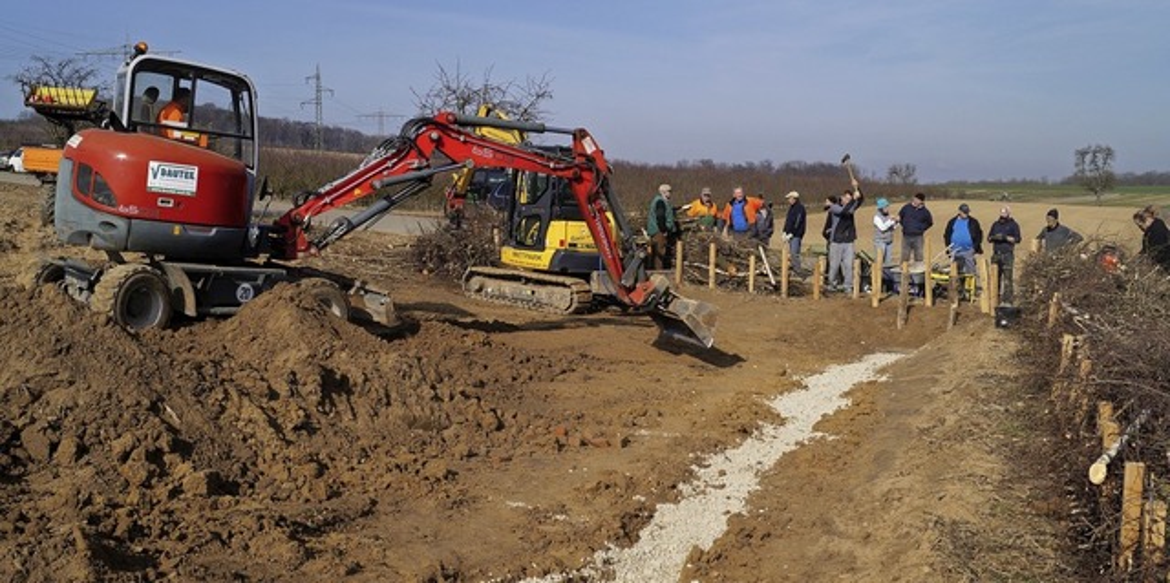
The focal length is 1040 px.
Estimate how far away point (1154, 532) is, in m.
4.777
